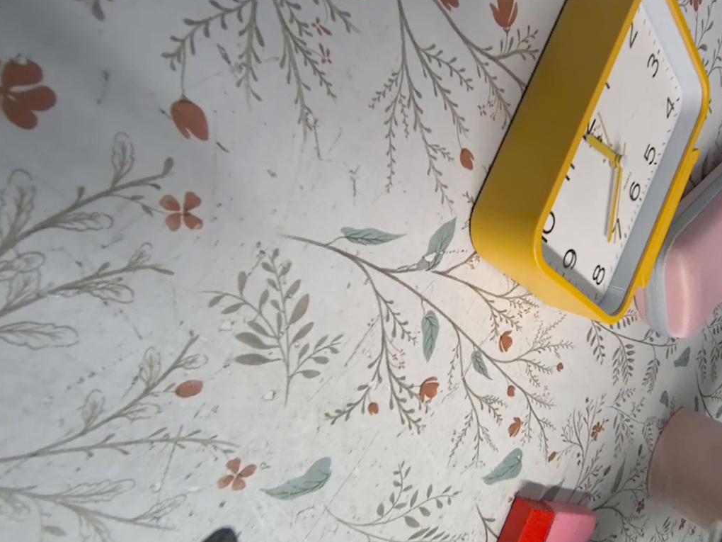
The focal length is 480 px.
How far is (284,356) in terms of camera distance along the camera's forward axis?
0.192 metres

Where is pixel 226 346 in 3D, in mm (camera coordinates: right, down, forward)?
(-43, 25, 182)

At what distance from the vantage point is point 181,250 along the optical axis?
0.556ft

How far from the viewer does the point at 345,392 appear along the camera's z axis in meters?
0.208

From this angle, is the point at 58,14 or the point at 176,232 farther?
the point at 176,232

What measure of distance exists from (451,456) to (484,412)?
0.028 metres

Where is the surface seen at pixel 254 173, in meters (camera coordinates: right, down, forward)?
(-0.033, -0.030, 0.175)

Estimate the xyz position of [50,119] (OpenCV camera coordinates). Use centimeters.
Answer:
(-7.7, -3.7, 15.0)

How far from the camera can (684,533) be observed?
0.450 meters

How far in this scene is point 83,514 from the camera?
0.566 feet

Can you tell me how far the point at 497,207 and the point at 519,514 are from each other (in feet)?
0.605

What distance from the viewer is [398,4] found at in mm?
186

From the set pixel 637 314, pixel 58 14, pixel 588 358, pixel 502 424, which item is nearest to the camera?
pixel 58 14

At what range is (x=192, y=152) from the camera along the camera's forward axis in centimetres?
16.5

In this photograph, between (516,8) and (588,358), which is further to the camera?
(588,358)

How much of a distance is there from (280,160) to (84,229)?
5.8cm

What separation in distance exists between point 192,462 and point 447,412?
0.114m

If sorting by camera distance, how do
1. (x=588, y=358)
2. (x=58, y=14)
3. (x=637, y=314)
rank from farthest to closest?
(x=637, y=314) > (x=588, y=358) > (x=58, y=14)

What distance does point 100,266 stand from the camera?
0.529 ft

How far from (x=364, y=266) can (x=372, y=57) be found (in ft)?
0.245

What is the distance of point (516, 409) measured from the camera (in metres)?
0.265

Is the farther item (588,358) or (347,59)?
(588,358)

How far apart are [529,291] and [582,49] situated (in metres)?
0.112
